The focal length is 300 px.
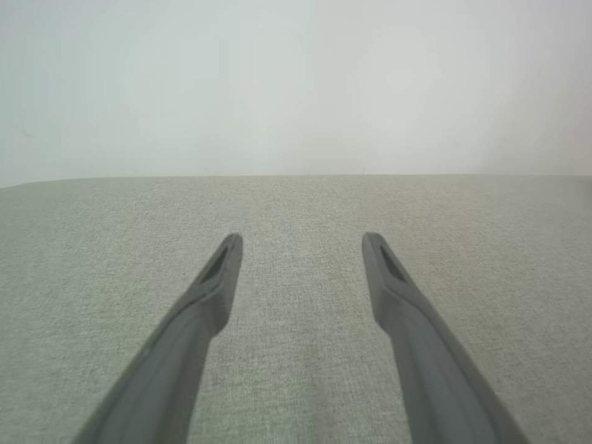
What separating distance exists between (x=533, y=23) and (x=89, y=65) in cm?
73.4

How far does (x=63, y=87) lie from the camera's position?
441 mm

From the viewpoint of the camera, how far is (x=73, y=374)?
159mm

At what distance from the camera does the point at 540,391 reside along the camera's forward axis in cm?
16.2

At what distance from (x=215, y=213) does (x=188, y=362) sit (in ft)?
0.773

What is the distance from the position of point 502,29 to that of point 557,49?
0.132 metres

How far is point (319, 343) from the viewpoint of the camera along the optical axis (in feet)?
0.587

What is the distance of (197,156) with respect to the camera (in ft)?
1.732

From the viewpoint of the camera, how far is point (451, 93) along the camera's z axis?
1.764ft

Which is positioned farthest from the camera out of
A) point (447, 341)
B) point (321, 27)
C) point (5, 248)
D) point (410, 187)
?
point (321, 27)

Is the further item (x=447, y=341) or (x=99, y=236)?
(x=99, y=236)

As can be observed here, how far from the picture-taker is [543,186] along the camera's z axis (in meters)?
0.413

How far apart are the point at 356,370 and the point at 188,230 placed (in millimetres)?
179

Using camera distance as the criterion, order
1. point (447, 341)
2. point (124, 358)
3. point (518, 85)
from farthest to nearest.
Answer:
1. point (518, 85)
2. point (124, 358)
3. point (447, 341)

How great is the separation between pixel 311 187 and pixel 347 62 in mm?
259

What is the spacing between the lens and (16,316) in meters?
0.187

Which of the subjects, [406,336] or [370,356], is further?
[370,356]

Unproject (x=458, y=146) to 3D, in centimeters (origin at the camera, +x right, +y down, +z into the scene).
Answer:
(32.7, -15.2, 59.6)

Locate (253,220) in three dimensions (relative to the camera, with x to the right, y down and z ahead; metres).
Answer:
(-0.040, -0.001, 0.285)

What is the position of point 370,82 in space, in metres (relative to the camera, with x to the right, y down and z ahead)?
(0.129, -0.239, 0.507)

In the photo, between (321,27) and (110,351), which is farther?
(321,27)

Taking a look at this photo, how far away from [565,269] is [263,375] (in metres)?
0.259

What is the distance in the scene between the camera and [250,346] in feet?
0.576
